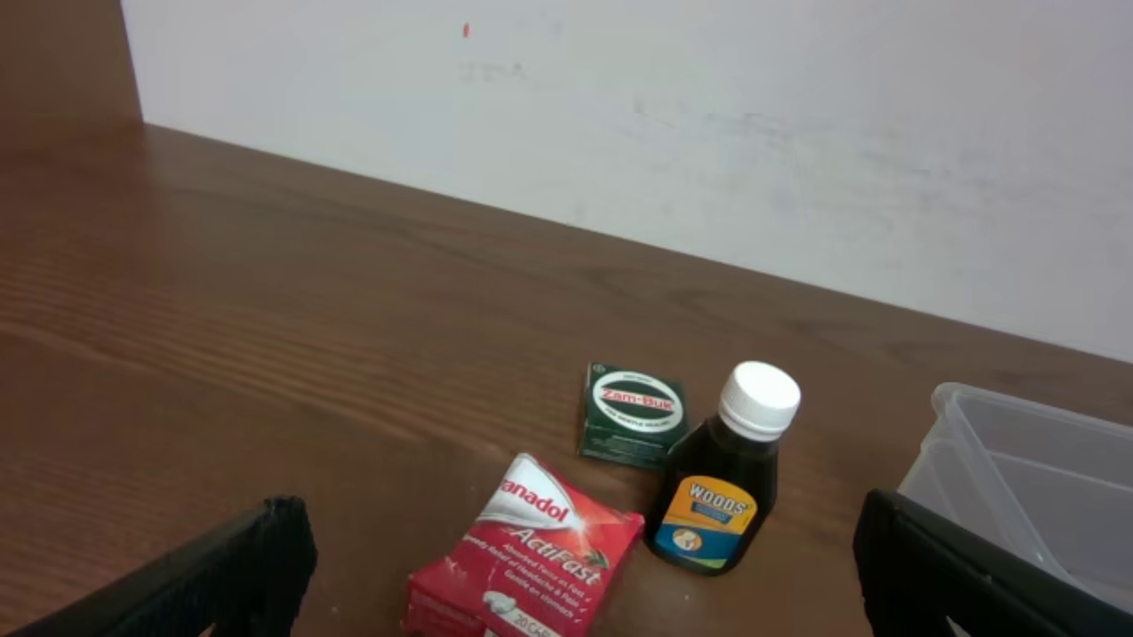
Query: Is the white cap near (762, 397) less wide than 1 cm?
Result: no
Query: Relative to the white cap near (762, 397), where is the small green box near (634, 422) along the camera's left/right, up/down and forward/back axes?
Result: left by 4.0 cm, then down by 2.8 cm, then forward by 10.2 cm
